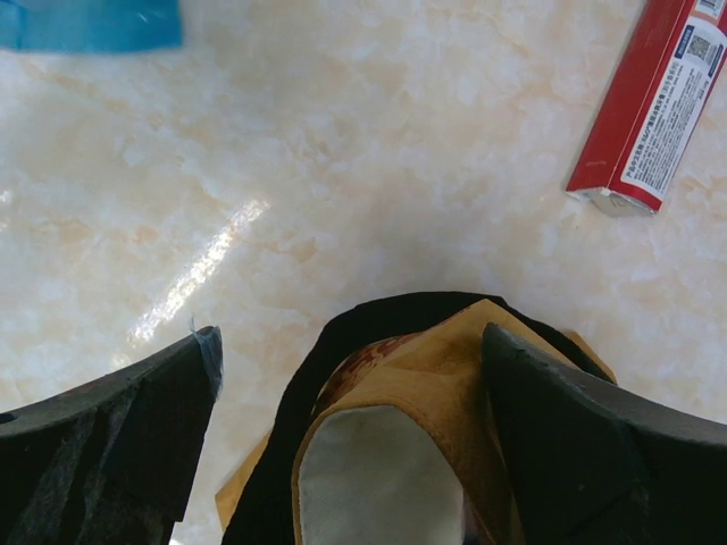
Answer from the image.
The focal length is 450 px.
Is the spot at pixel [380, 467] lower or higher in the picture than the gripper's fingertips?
In the picture, the spot at pixel [380, 467] appears lower than the gripper's fingertips.
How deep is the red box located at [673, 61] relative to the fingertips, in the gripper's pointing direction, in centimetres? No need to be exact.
That'd be 22 centimetres.
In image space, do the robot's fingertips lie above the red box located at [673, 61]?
No.
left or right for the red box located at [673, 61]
The answer is right.
